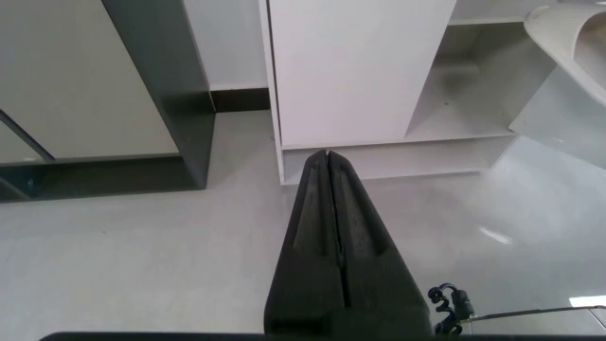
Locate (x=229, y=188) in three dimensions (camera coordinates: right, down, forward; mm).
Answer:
(-159, 33, 697)

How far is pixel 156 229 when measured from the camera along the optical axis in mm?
643

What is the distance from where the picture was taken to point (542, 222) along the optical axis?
2.125ft

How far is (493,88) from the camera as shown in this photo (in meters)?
0.639

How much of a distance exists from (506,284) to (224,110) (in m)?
0.747

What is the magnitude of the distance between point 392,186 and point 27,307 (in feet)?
2.446

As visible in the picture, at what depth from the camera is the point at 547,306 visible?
55.5 centimetres

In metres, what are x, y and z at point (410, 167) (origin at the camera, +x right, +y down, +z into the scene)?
(0.249, -0.016, 0.704)

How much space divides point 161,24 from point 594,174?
0.965 meters

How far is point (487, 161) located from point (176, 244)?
0.703 m

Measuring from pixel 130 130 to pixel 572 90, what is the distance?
2.305ft

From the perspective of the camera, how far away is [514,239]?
2.060 feet

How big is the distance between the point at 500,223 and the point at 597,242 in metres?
0.186

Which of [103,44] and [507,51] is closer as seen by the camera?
[103,44]

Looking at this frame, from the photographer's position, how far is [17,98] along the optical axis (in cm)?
45.3

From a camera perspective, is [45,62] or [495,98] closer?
[45,62]

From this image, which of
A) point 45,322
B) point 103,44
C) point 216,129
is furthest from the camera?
point 216,129

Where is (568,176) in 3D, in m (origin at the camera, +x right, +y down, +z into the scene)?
(0.620, 0.006, 0.712)

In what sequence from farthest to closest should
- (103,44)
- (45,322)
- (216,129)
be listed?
(216,129) > (45,322) > (103,44)

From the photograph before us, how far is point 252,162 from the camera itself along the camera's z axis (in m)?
0.739

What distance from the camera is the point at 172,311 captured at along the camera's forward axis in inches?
21.75

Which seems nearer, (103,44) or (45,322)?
(103,44)

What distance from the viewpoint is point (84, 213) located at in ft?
2.181
